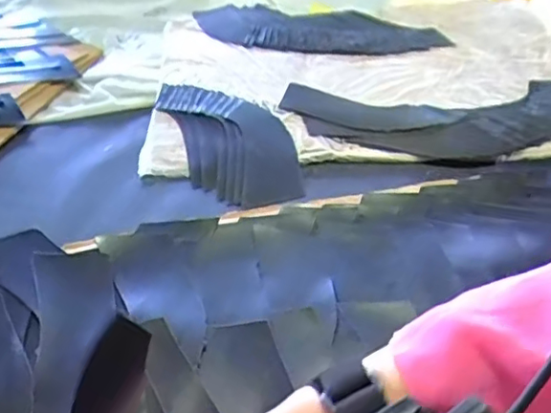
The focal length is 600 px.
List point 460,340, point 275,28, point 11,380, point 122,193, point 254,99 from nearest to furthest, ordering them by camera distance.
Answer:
point 460,340 → point 11,380 → point 122,193 → point 254,99 → point 275,28

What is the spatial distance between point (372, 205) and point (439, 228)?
5.8 cm

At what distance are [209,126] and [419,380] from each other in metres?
0.398

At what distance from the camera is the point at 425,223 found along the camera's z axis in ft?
1.604

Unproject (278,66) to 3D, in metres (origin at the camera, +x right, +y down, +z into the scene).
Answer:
(0.004, -0.165, 0.715)

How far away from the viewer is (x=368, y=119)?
618 millimetres

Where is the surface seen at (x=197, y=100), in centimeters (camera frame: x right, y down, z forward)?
(-8.3, -11.2, 64.1)

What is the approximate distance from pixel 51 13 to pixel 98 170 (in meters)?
0.415

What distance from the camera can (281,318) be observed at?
405mm

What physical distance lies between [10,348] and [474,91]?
0.523m

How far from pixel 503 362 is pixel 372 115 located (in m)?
0.397

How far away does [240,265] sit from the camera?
1.476 ft

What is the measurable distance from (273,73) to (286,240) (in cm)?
29.6

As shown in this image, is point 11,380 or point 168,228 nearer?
point 11,380

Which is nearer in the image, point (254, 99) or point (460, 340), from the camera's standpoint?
point (460, 340)

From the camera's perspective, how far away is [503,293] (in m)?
0.288

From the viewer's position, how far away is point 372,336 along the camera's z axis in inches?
15.34

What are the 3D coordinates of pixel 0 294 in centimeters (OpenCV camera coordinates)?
(-19.6, 6.3, 42.5)

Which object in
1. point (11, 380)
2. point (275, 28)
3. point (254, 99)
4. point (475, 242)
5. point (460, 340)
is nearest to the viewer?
point (460, 340)

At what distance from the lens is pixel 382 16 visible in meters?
0.817

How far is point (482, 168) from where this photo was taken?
1.861ft

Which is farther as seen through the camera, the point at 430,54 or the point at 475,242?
the point at 430,54

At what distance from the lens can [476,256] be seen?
0.464 metres
